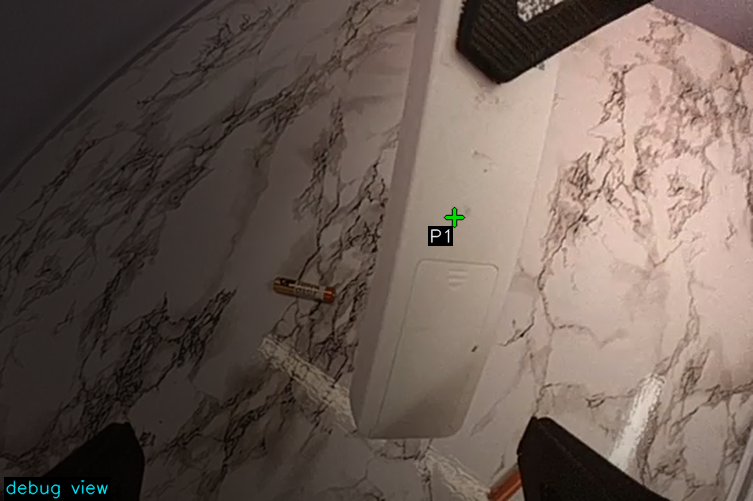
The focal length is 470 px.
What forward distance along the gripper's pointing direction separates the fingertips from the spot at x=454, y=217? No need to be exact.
38 mm
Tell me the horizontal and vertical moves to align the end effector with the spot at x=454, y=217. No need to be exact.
30 mm right / 40 mm up
